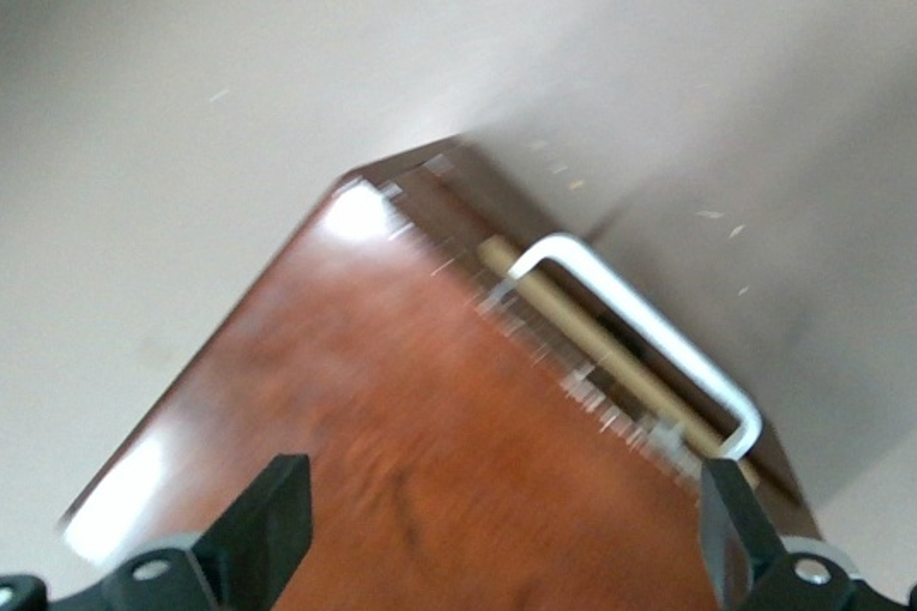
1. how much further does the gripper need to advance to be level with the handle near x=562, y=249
Moving straight along its axis, the tool tip reaches the level of the handle near x=562, y=249 after 193 mm.
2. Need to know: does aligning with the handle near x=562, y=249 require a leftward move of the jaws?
no
